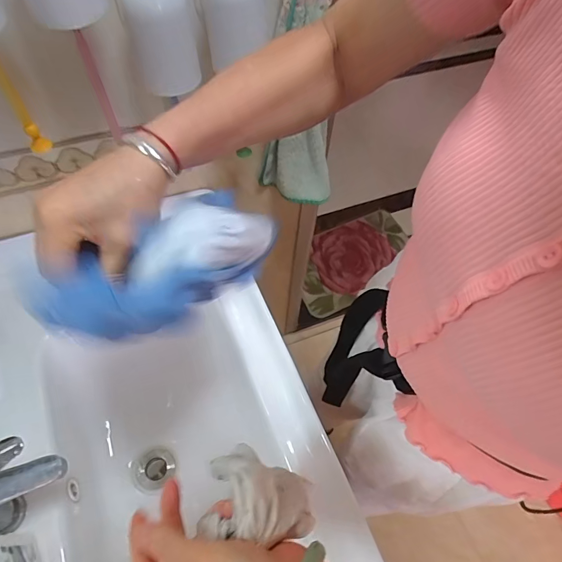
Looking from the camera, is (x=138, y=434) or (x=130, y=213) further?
(x=138, y=434)

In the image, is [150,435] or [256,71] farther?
[150,435]

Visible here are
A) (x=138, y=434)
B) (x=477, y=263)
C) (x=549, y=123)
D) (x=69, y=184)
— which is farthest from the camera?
(x=138, y=434)

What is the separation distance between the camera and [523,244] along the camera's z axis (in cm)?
20.4

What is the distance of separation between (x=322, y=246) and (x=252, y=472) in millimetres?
1384

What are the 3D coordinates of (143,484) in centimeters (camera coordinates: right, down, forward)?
(-21.4, 31.9, 57.3)

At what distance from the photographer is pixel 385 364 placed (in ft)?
1.324

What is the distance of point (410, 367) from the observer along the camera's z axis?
0.354 meters

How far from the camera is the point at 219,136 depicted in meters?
0.326

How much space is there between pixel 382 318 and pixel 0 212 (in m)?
0.582

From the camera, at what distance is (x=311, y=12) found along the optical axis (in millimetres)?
526

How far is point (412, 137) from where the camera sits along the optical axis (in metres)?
2.038

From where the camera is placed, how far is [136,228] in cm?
28.2

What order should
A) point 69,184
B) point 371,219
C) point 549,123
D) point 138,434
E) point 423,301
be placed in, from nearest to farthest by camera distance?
point 549,123 → point 69,184 → point 423,301 → point 138,434 → point 371,219

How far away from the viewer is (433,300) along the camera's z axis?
0.277 meters

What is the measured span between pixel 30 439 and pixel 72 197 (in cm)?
44.2

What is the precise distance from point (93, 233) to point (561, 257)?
0.935 feet

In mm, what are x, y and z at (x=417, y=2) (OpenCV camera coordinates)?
(91, -182, 270)

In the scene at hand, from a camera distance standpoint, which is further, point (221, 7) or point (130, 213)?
point (221, 7)

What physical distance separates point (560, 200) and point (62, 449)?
2.107 feet

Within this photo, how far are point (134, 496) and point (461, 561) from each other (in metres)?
1.094

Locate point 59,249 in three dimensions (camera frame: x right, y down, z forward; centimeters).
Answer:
(-15.1, -2.0, 26.8)

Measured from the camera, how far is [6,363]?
1.774 ft
